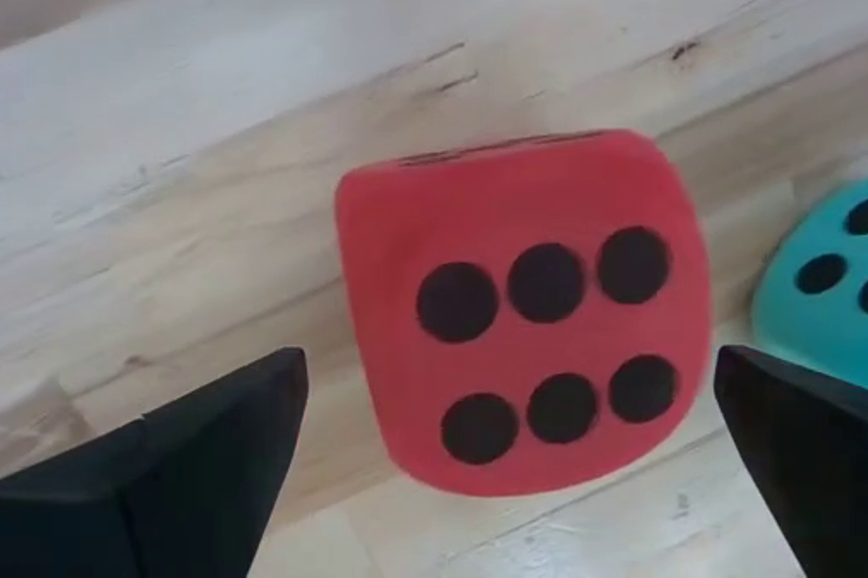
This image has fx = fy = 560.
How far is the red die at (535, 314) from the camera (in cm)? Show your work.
Real size ~ 7.6 cm
Endpoints: (358, 342), (709, 288)
Size in pixels = sqrt((709 - 358)**2 + (342 - 288)**2) = 355 px
Depth = focal length * real size / size in pixels = 560 * 7.6 / 355 = 12.0 cm
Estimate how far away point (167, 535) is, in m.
0.065
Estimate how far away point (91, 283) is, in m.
0.169
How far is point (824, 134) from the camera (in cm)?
20.6
